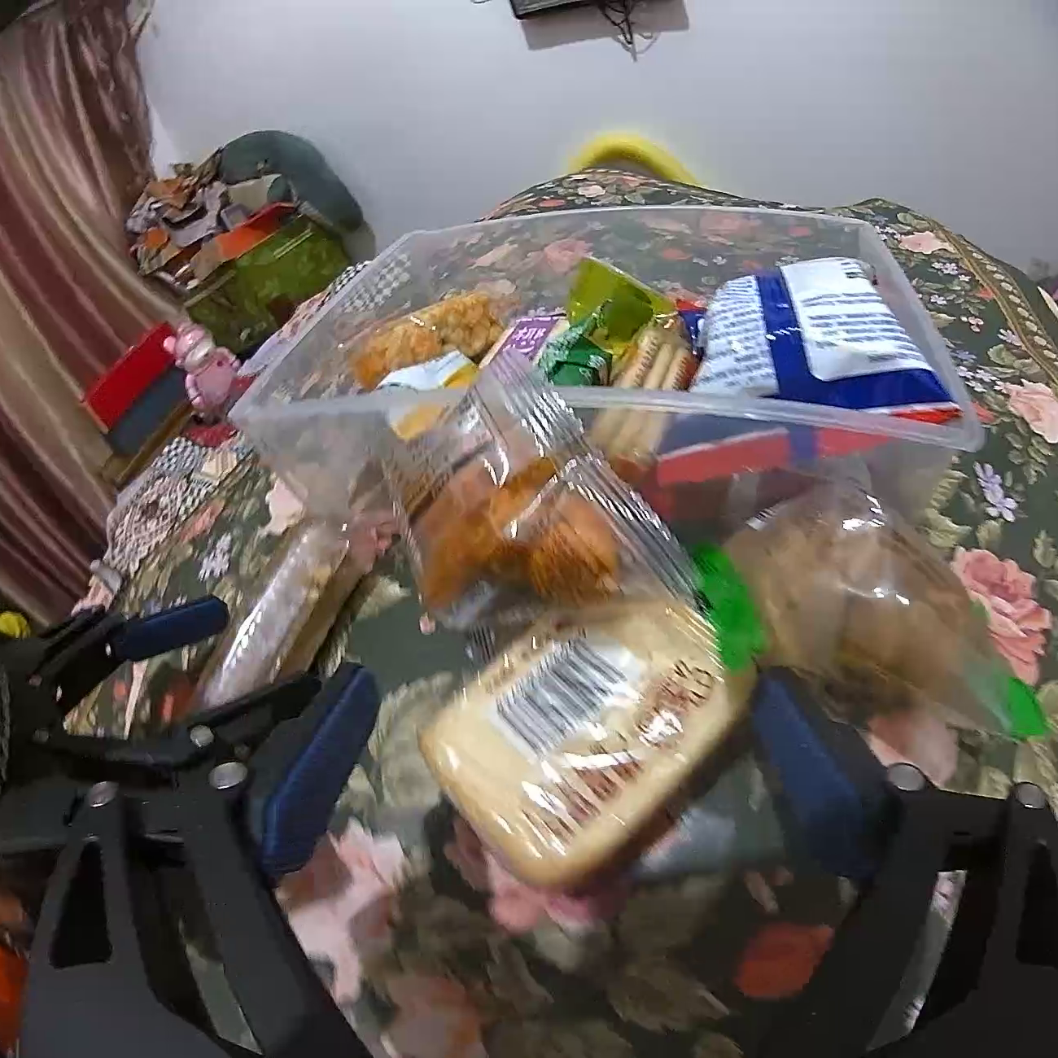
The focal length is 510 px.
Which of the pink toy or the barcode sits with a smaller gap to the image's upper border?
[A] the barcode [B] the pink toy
[B]
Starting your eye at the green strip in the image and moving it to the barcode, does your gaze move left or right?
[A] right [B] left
[B]
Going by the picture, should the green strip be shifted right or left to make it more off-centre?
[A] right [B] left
[A]
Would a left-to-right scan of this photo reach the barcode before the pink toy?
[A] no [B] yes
[A]
